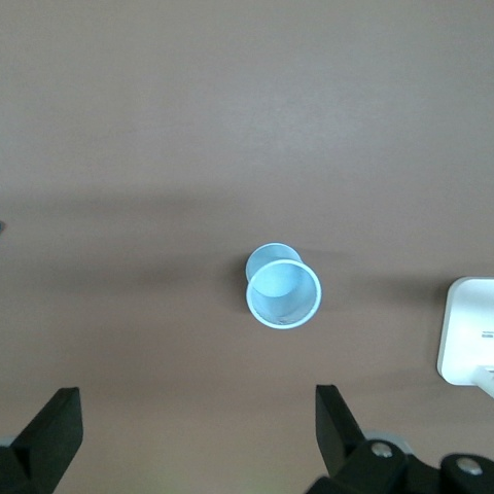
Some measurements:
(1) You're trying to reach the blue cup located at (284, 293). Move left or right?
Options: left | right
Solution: right
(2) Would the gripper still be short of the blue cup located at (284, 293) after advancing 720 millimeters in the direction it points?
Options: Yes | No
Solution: No
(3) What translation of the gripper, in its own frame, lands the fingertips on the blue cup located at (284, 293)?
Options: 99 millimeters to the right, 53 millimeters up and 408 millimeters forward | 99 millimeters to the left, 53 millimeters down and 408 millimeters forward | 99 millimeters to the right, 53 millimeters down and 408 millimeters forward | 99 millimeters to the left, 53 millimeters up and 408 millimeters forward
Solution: 99 millimeters to the right, 53 millimeters down and 408 millimeters forward
